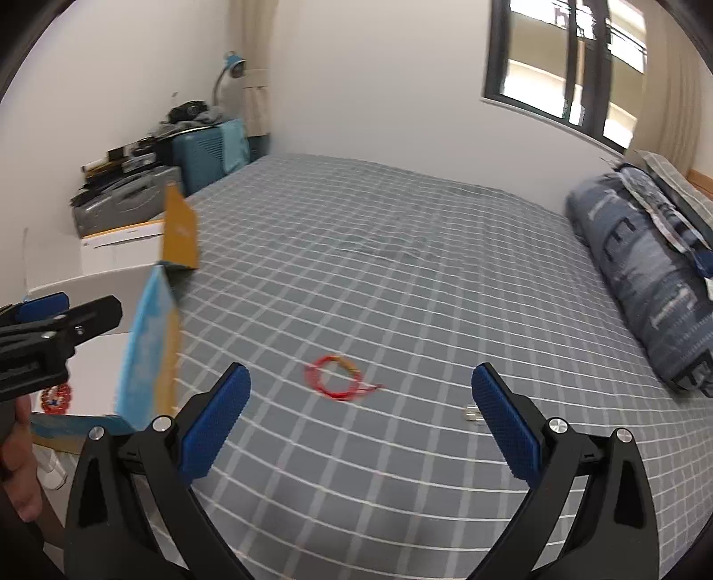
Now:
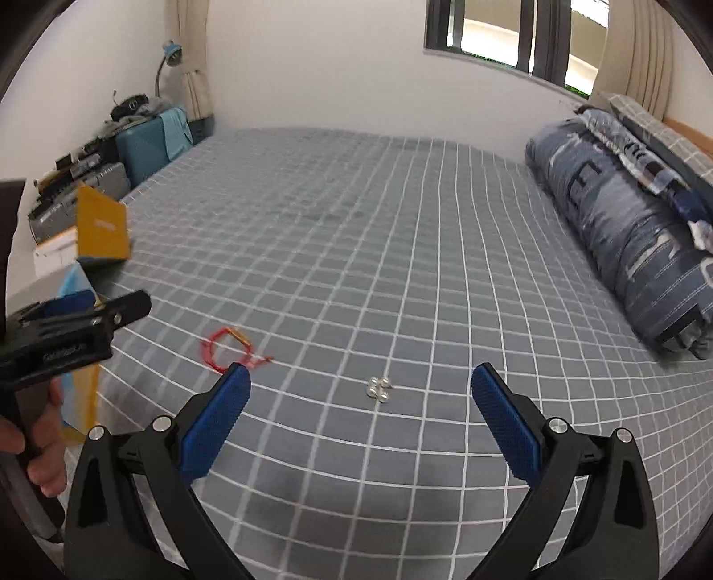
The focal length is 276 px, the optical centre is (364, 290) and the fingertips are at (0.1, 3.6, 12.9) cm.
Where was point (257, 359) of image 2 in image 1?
[367, 387]
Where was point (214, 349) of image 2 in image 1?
[319, 374]
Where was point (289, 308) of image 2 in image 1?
[389, 341]
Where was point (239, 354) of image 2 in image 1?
[347, 381]
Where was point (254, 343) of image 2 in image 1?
[361, 372]
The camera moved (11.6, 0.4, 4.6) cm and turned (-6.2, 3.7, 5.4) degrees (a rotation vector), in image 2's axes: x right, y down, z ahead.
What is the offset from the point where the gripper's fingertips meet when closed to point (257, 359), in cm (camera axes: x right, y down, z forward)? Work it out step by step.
Same point in image 1: (367, 387)
Lens distortion: too large to triangulate
Depth by eye ≈ 29.5 cm
Right of the camera ≈ -12.4 cm
Down from the camera ≈ 8.0 cm
From the fingertips = (right, down, depth) - fingertips = (-12.4, 8.0, 29.5) - (0.1, 3.6, 12.9) = (-12.5, 4.4, 16.6) cm
If I closed now, would that point be between the fingertips? no
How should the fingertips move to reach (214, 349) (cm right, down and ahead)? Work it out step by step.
Same point in image 1: (319, 374)
Lens distortion: too large to triangulate
Depth by eye ≈ 29.9 cm
Right of the camera ≈ -18.5 cm
Down from the camera ≈ 7.2 cm
From the fingertips = (right, down, depth) - fingertips = (-18.5, 7.2, 29.9) - (0.1, 3.6, 12.9) = (-18.6, 3.6, 17.0) cm
If I closed now, would that point be between the fingertips? no
